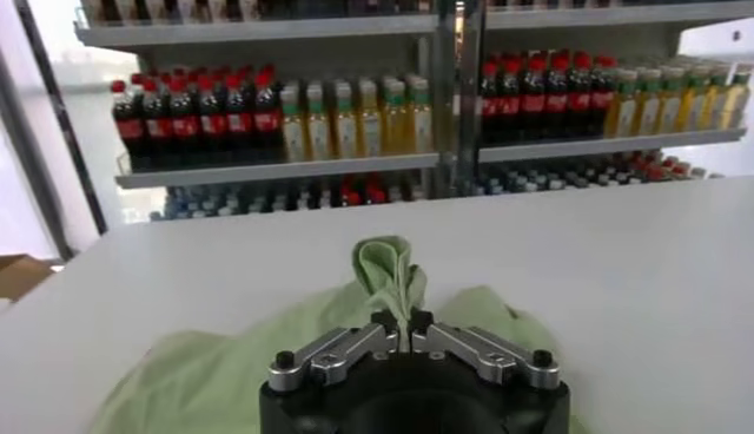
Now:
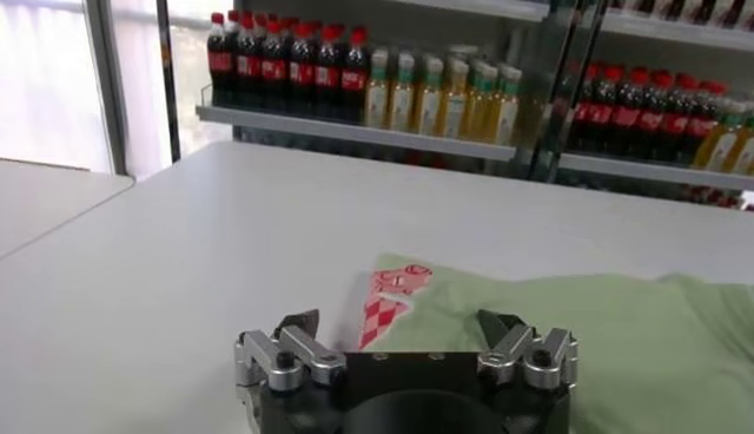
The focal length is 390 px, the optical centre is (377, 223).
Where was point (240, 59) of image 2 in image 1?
[150, 123]
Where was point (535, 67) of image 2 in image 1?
[442, 73]
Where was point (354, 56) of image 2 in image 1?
[262, 97]
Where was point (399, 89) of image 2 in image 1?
[314, 119]
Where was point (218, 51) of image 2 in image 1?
[125, 119]
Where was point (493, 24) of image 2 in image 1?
[396, 36]
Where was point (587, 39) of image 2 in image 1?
[476, 41]
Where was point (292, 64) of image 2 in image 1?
[203, 117]
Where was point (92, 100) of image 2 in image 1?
[17, 184]
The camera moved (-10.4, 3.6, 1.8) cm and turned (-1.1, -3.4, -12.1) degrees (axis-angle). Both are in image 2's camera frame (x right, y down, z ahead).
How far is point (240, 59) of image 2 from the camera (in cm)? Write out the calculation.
Match in image 1: (150, 123)
Lens distortion: small
Corrected for the turn = (150, 123) rotated by (1.1, 3.4, 12.1) degrees = (204, 76)
Shift in x = 204 − 240 = -36 px
Pixels from centre = 204 − 377 = -173 px
Depth = (focal length × move right − pixels from centre × move ahead) / shift = (390 × (-10.4) − (-173) × 1.8) / (-36) = (-4056 − (-311.4)) / (-36) = -3744.6 / (-36) = 104.0 cm
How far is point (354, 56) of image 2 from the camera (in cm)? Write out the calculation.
Match in image 1: (262, 97)
Lens distortion: small
Corrected for the turn = (262, 97) rotated by (1.1, 3.4, 12.1) degrees = (315, 72)
Shift in x = 315 − 354 = -39 px
Pixels from centre = 315 − 377 = -62 px
Depth = (focal length × move right − pixels from centre × move ahead) / shift = (390 × (-10.4) − (-62) × 1.8) / (-39) = (-4056 − (-111.6)) / (-39) = -3944.4 / (-39) = 101.1 cm
